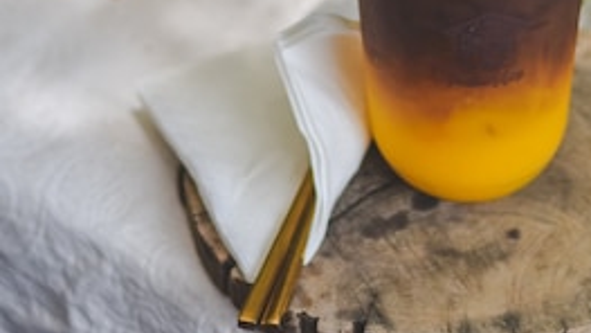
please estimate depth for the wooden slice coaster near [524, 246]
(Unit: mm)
882 mm
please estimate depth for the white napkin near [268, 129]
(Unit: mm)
928 mm
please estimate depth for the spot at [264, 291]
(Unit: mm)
866 mm
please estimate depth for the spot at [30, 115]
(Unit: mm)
968 mm
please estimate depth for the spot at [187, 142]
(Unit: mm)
923 mm
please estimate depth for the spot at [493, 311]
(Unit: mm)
857 mm
